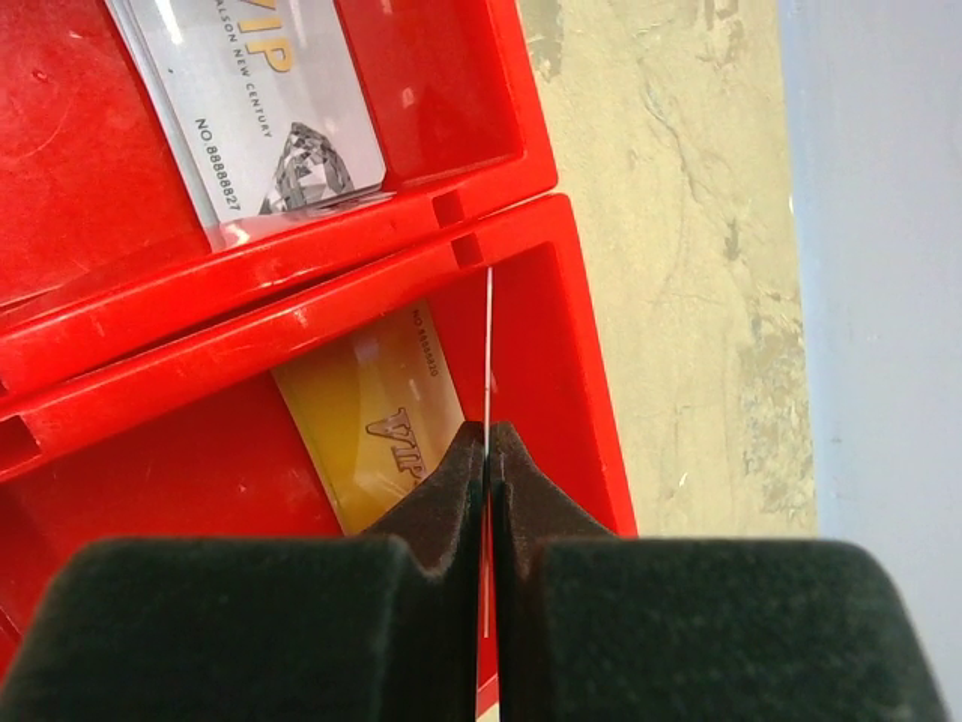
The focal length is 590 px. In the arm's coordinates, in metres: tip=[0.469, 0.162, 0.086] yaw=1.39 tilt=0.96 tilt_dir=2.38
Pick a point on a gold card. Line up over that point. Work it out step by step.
Gold card: at (372, 399)
Where the gripper would land: (377, 397)
Gap right in the image: about -0.002 m
Gap up in the image: about 0.000 m
Image right, in the arm's axes = (cos(yaw), sin(yaw)) = (cos(1.39), sin(1.39)) = (0.180, 0.984)
Image up, in the arm's axes = (-sin(yaw), cos(yaw)) = (-0.984, 0.180)
Move = gap right * image right + gap up * image up = -0.002 * (0.180, 0.984) + 0.000 * (-0.984, 0.180) = (0.000, -0.002) m
Target = tip + move = (0.469, 0.162) + (0.000, -0.002) = (0.469, 0.160) m
Length of the move = sqrt(0.000^2 + (-0.002)^2) = 0.002 m
Lined up to begin with (within 0.02 m)? 0.002 < 0.02, so yes
